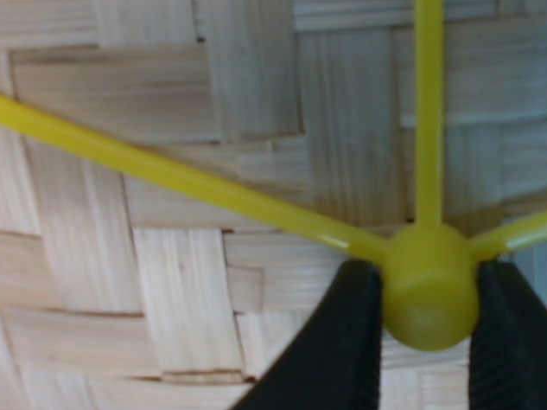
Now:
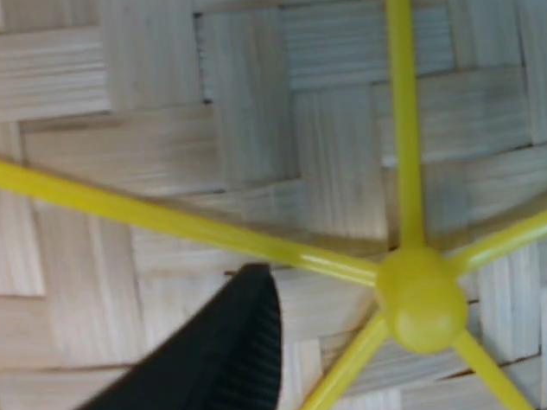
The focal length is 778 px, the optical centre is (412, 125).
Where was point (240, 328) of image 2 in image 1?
on the gripper
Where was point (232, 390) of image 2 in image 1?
on the gripper
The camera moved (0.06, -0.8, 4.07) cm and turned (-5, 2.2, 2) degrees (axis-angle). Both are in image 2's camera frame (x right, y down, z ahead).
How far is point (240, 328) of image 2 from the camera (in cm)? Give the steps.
Same point in image 1: it moves with the camera, so can't triangulate
Depth by eye: about 9.4 cm
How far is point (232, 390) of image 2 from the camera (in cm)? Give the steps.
Same point in image 1: it moves with the camera, so can't triangulate
Depth by eye: about 9.1 cm
